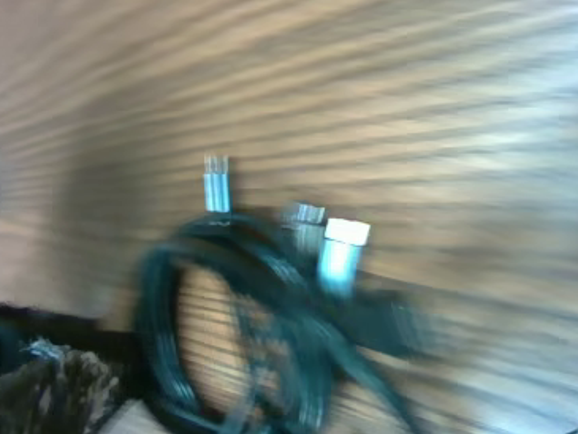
* **distance from camera to the surface at 365,224:** 176 millimetres
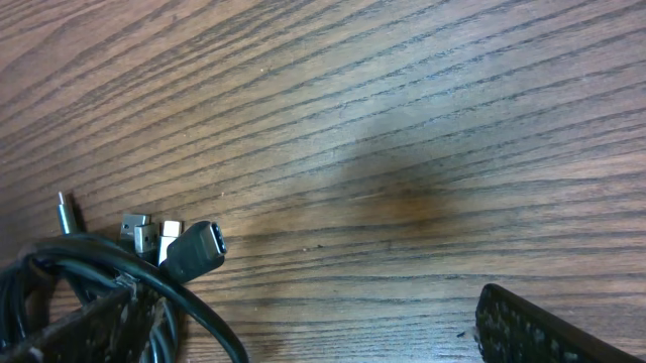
* **distance from camera to the surface at 599,273:** 119 millimetres
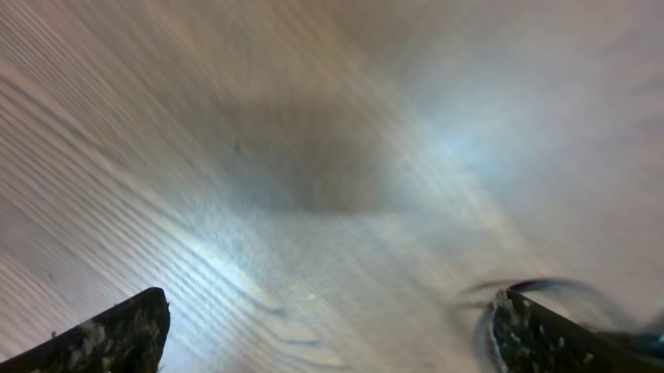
* **distance from camera to the surface at 465,274:** 242 millimetres
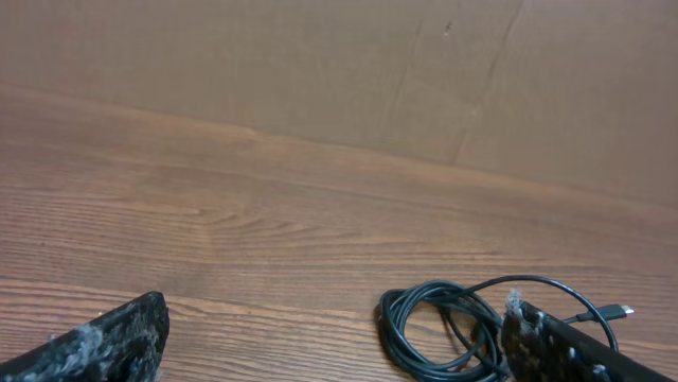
* **distance from camera to the surface at 580,137:** 654 millimetres
